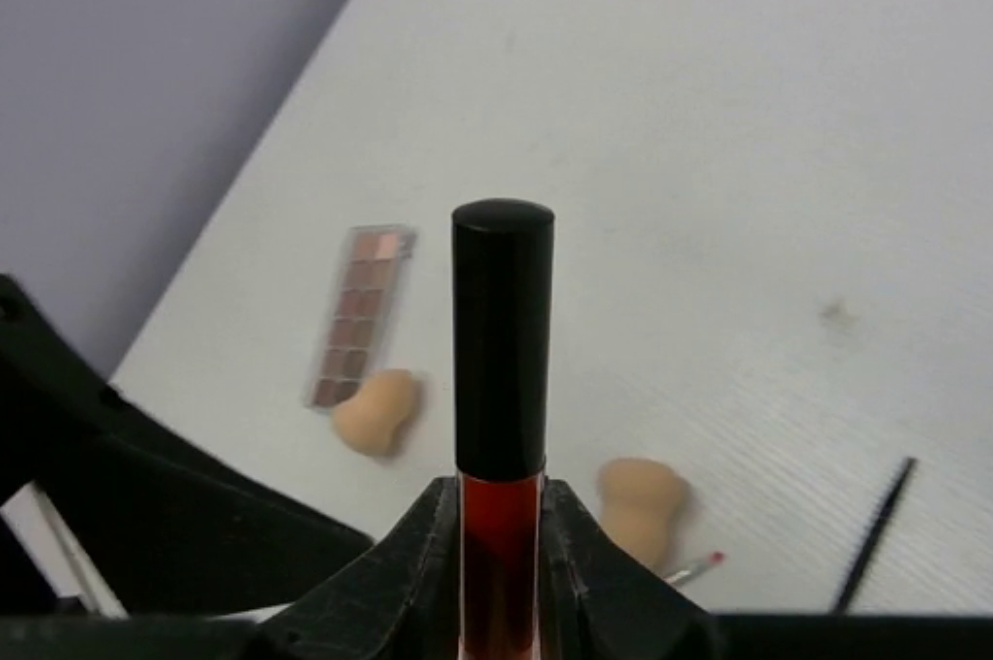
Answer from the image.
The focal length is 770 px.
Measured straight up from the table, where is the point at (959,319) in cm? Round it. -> 0
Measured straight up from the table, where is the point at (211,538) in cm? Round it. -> 23
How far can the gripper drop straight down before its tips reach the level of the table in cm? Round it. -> 23
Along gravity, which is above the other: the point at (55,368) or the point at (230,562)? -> point at (55,368)
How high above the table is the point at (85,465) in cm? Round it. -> 25
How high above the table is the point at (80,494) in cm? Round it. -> 25
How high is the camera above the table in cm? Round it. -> 35
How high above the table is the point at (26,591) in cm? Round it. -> 24
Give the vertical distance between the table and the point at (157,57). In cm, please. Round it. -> 9
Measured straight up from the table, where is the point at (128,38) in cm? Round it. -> 11
